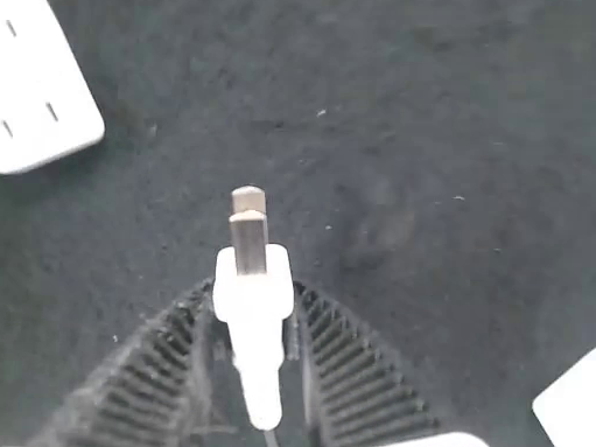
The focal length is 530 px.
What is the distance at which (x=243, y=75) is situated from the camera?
16.3cm

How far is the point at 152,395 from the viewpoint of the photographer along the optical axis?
0.293 ft

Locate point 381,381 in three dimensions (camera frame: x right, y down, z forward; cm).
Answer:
(1.5, 2.8, 9.4)

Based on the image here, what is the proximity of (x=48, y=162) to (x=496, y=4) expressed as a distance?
0.150 m

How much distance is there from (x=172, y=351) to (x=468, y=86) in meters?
0.133

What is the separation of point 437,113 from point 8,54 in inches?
5.06

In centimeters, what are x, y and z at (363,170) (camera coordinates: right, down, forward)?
(2.2, -1.8, 17.7)

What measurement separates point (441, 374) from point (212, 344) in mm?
117

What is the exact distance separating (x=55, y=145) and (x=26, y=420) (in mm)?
90

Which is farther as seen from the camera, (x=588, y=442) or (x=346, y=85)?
(x=588, y=442)

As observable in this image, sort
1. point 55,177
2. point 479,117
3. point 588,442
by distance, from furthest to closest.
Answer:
point 588,442 > point 479,117 > point 55,177

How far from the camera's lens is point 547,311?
20.2 centimetres

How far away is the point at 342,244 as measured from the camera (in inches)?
7.09

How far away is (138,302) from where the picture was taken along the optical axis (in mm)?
170

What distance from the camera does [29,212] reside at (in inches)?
6.24

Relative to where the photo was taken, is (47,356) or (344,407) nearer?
(344,407)

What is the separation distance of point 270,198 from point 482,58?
8.5cm

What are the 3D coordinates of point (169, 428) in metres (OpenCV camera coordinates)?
(-0.020, 0.033, 0.084)

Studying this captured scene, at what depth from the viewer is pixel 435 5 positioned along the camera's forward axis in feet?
0.561

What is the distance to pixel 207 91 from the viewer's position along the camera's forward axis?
162mm

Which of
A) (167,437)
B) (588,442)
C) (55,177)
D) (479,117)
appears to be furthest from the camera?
(588,442)

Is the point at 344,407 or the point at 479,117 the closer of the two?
the point at 344,407

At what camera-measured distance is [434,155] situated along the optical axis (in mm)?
181
